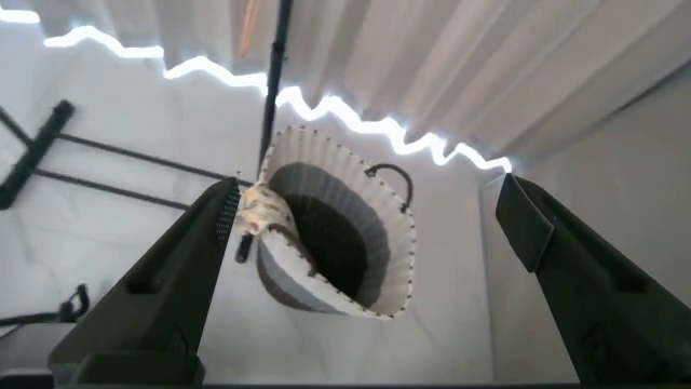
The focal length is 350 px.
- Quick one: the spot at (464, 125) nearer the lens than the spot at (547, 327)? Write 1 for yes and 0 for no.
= 0
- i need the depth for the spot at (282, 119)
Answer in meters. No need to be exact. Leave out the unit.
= 1.4
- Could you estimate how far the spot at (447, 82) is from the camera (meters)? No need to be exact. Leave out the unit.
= 1.2
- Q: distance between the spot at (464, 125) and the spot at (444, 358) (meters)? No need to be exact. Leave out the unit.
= 0.9
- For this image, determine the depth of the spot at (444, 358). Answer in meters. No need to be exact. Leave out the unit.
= 1.2
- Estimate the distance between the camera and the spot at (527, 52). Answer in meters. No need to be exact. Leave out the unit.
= 1.1
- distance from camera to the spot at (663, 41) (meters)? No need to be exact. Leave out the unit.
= 0.9
